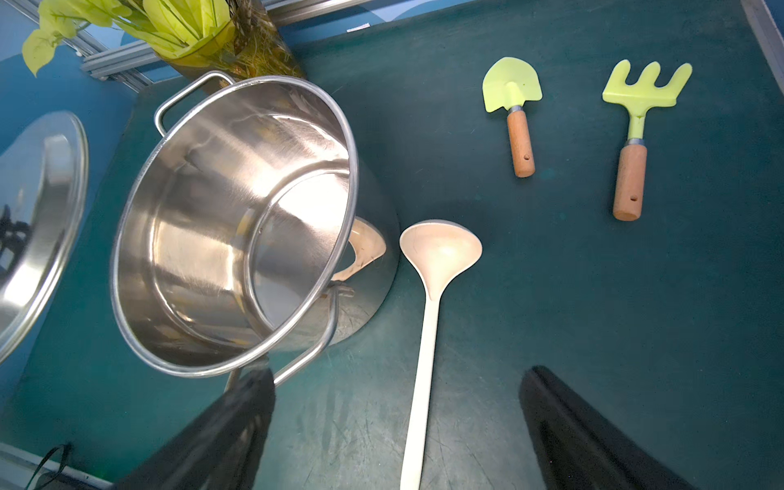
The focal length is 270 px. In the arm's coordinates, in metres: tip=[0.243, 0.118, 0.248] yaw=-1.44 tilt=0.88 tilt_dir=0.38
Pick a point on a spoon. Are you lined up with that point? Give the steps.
Spoon: at (442, 249)
Going straight down, the gripper lands at: (453, 362)
Gap right in the picture ≈ -0.001 m
Gap up in the picture ≈ 0.114 m
Picture right, in the arm's axes = (cos(yaw), sin(yaw)) = (cos(-1.44), sin(-1.44)) = (0.130, -0.991)
Picture up, in the arm's axes = (-sin(yaw), cos(yaw)) = (0.991, 0.130)
Move = gap right × picture right + gap up × picture up = -0.001 × (0.130, -0.991) + 0.114 × (0.991, 0.130) = (0.113, 0.016) m
Target = tip + move = (0.243, 0.118) + (0.113, 0.016) = (0.356, 0.134) m
Length of the move = √(0.113² + 0.016²) = 0.114 m
Lined up (within 0.02 m)? 0.114 ≥ 0.02, so no
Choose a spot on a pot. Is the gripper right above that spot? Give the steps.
Pot: at (254, 233)
Going straight down, the gripper lands at: (453, 362)
Gap right in the picture ≈ -0.295 m
Gap up in the picture ≈ 0.169 m
Picture right, in the arm's axes = (cos(yaw), sin(yaw)) = (cos(-1.44), sin(-1.44)) = (0.130, -0.991)
Picture up, in the arm's axes = (-sin(yaw), cos(yaw)) = (0.991, 0.130)
Move = gap right × picture right + gap up × picture up = -0.295 × (0.130, -0.991) + 0.169 × (0.991, 0.130) = (0.129, 0.314) m
Target = tip + move = (0.243, 0.118) + (0.129, 0.314) = (0.372, 0.432) m
Length of the move = √(0.129² + 0.314²) = 0.339 m
Lined up (within 0.02 m)? 0.339 ≥ 0.02, so no
